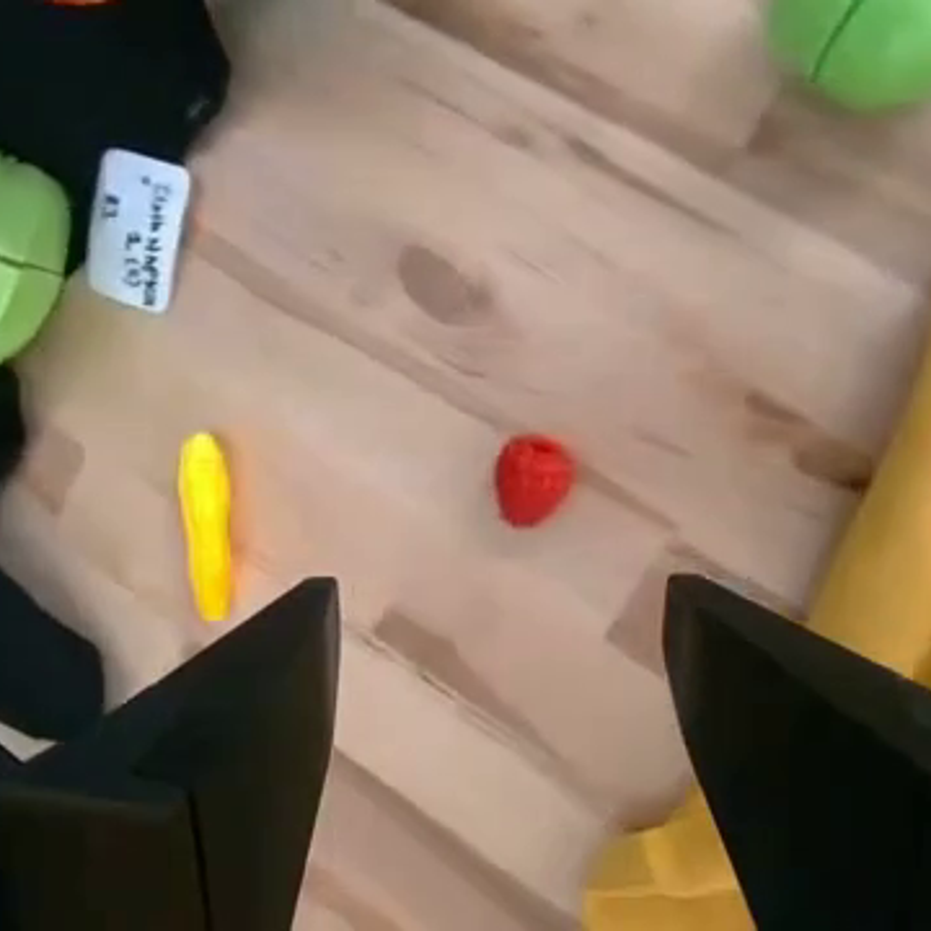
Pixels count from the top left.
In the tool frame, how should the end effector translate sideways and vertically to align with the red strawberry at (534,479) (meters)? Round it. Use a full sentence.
To center the red strawberry at (534,479) on the tool axis, the gripper moves 0.02 m right and 0.03 m down.
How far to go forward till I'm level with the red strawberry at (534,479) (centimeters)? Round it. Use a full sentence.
The forward offset of the red strawberry at (534,479) from the gripper's fingertips along the gripper's pointing direction is 13 cm.
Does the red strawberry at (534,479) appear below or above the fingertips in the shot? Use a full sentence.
The red strawberry at (534,479) appears above the fingertips in the shot.
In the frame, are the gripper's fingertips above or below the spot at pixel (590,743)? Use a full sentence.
In the frame, the gripper's fingertips are above the spot at pixel (590,743).
